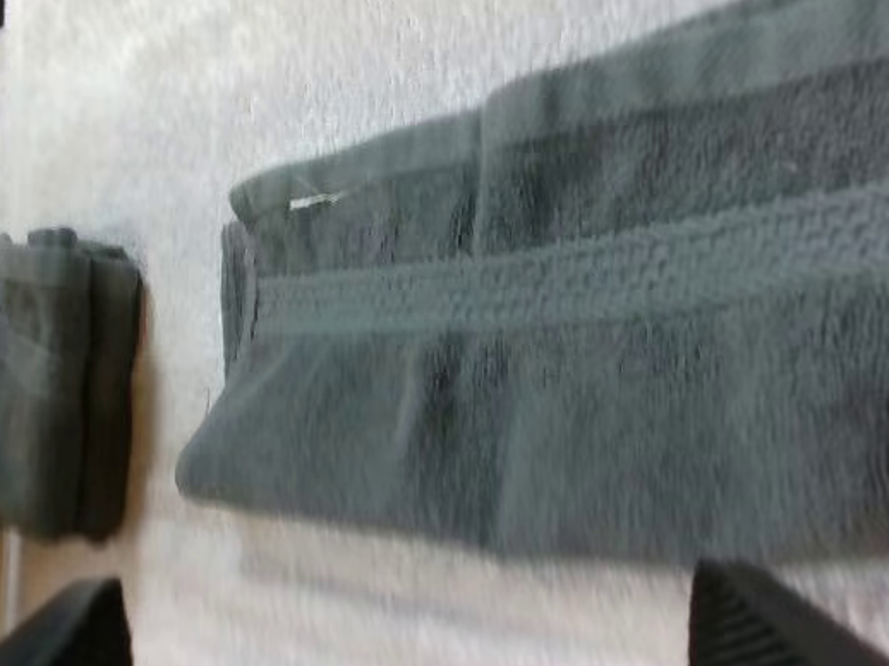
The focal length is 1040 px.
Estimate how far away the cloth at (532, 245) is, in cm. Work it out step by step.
Real span ≈ 14.2 cm
Edge pixels: (532, 76), (532, 555)
Span in the image = 555 − 76 = 479 px
Depth = focal length × real span ÷ span in the image = 1040 × 14.2 ÷ 479 = 30.8 cm
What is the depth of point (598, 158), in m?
0.294
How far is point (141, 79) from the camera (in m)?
0.522
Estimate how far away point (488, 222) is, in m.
0.326
